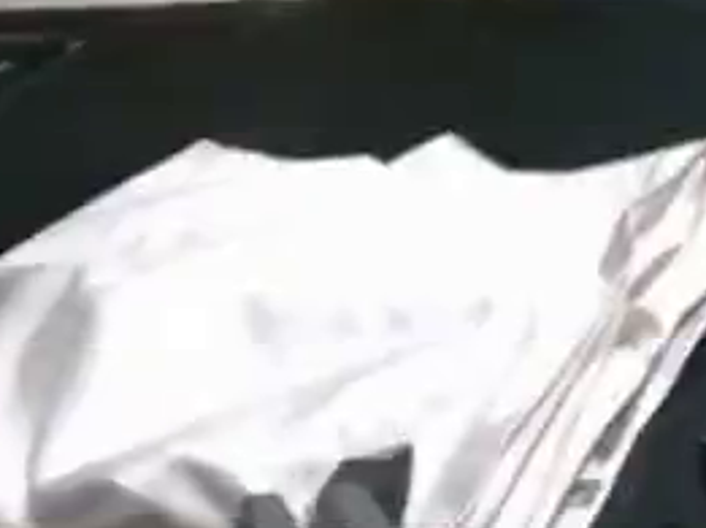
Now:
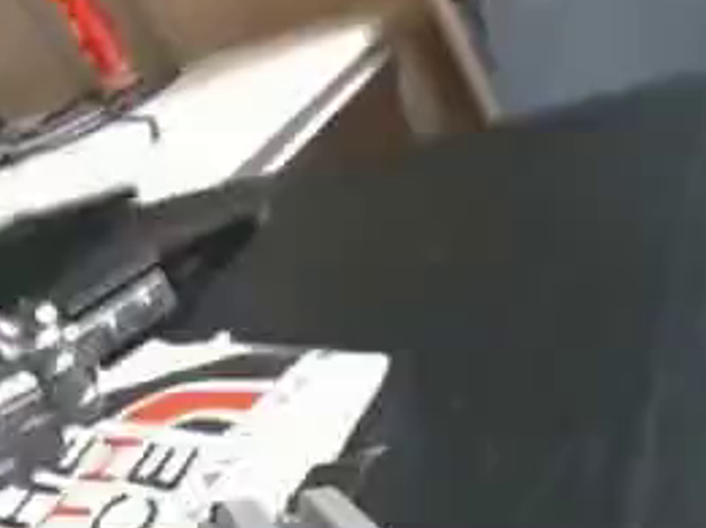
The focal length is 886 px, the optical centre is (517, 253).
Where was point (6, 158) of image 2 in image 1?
out of view
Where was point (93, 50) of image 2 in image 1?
out of view
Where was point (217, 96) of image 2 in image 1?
out of view
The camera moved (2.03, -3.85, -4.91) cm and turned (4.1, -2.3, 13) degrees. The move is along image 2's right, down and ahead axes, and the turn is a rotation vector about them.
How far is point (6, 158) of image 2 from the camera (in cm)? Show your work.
Match in image 1: out of view, so can't triangulate
Depth by eye ≈ 144.1 cm
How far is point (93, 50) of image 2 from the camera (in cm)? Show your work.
Match in image 1: out of view, so can't triangulate
Depth by eye ≈ 152.5 cm
